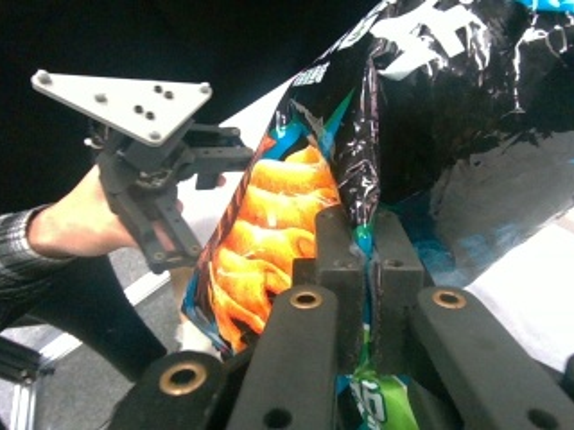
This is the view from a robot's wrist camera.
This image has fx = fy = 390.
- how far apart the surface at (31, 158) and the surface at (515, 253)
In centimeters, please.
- 112.4 cm.
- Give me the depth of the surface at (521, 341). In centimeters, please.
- 20.4 cm.
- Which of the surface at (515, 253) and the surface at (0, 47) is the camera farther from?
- The surface at (0, 47).
